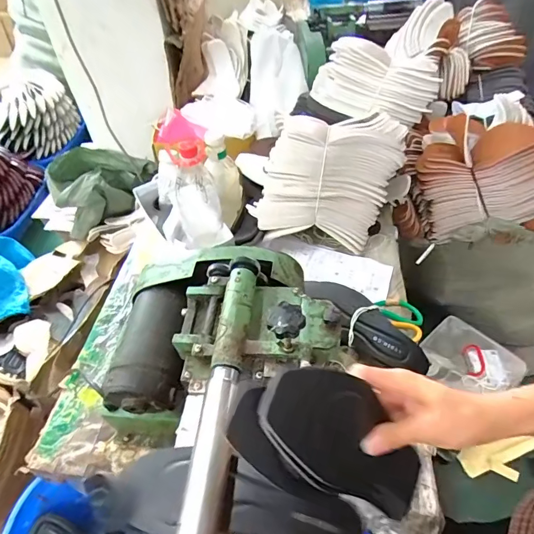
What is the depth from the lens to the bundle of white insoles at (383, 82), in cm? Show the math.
Edges: (319, 68), (437, 97)
True size across the line of sight ≈ 27.9 cm
Apparent size = √((437 - 319)² + (97 - 68)²) = 122 px
Focal length ≈ 400 px
Distance = focal length · true size / apparent size = 400 · 27.9 / 122 = 91.5 cm
